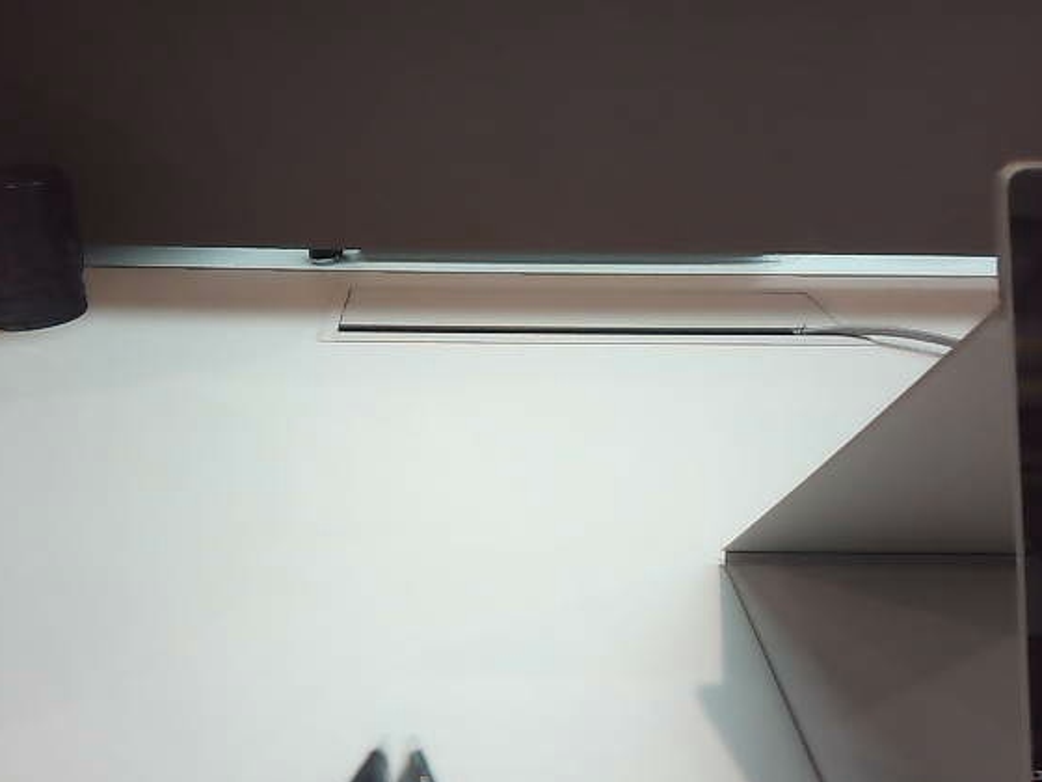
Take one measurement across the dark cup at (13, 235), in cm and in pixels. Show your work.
Actual span ~ 10.0 cm
Endpoints: (2, 169), (30, 328)
Span in the image = sqrt((30 - 2)**2 + (328 - 169)**2) = 161 px
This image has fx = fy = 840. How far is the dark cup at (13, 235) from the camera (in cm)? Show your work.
Depth = focal length * actual span / span in the image = 840 * 10.0 / 161 = 52.2 cm
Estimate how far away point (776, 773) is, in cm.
26.7
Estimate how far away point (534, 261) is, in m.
0.709
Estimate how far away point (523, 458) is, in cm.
43.4
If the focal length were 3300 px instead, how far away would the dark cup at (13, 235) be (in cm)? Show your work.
Depth = focal length * actual span / span in the image = 3300 * 10.0 / 161 = 205.0 cm
